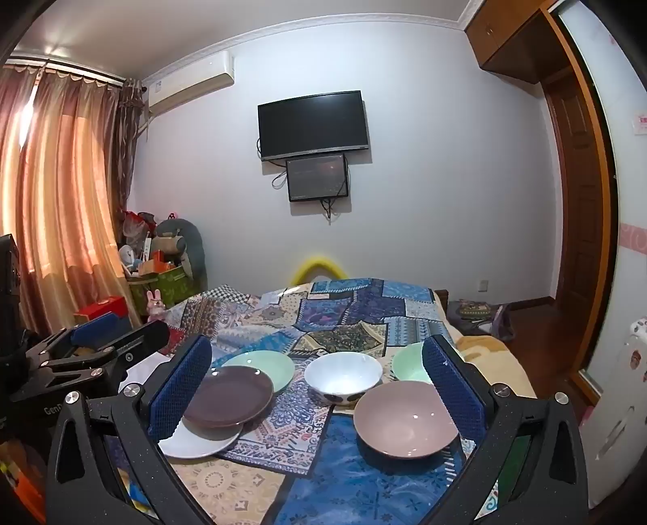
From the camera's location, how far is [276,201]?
5.546 ft

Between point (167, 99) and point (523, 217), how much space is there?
309.2 cm

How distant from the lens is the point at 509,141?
130.7 cm

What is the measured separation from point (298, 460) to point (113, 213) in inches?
88.38

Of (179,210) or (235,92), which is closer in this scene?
(235,92)

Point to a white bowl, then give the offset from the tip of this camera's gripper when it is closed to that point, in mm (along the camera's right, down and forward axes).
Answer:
(344, 378), offset (55, 185, 339)

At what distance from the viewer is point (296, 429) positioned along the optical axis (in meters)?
0.34

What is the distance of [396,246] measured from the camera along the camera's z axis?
165.5 centimetres

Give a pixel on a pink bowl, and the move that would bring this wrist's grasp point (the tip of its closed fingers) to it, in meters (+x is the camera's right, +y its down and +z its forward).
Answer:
(407, 420), offset (0.141, 0.203, 0.193)

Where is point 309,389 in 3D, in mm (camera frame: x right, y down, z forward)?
(-13, 236, 448)

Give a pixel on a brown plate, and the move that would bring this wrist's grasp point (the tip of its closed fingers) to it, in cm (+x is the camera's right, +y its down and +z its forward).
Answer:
[229, 402], offset (-16.9, 22.1, 28.1)

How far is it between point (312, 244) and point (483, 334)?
1.30m

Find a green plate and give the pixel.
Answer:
(263, 364)

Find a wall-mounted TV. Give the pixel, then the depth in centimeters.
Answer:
(313, 123), 145.2 centimeters

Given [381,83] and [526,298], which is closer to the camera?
[381,83]

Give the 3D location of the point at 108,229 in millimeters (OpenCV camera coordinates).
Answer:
(-1592, -294, 1400)

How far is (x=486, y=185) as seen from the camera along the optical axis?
1441mm

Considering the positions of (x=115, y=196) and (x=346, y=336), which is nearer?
(x=346, y=336)

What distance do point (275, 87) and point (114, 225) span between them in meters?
1.69

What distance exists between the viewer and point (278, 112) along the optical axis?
1.46 metres

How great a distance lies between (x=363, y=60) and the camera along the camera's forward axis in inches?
52.45

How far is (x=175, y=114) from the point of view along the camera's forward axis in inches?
63.45

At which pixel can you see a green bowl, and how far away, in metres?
[411, 364], 0.463 metres
